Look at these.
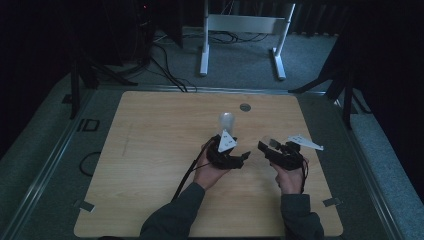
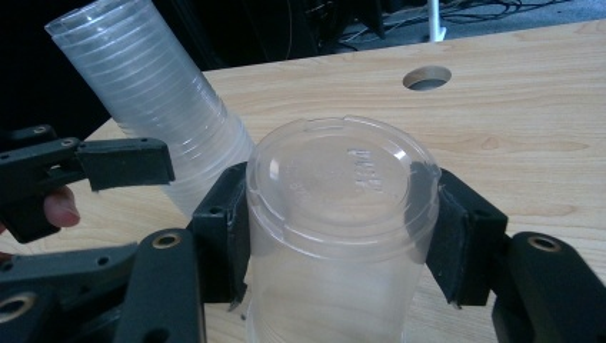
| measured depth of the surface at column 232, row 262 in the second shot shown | 3 inches |
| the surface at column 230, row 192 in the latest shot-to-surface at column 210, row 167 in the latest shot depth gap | 4 inches |
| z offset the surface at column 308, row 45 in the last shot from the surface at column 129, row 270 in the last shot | 59 inches |
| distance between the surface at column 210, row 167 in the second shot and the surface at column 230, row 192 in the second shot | 4 inches |
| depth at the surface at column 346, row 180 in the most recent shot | 3 inches |
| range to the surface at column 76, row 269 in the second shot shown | 3 inches |
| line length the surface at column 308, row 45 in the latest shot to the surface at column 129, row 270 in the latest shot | 65 inches |
